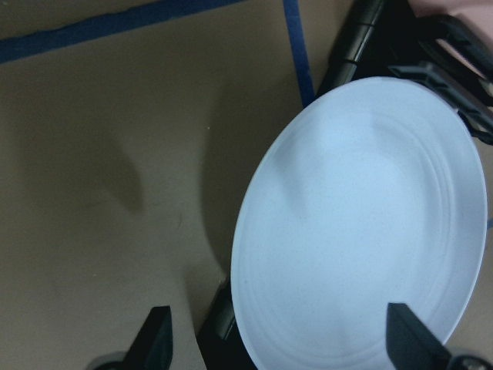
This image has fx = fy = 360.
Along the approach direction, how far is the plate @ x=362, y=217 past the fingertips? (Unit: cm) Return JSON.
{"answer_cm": 9.2}
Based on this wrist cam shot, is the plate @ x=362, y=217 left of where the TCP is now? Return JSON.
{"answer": false}
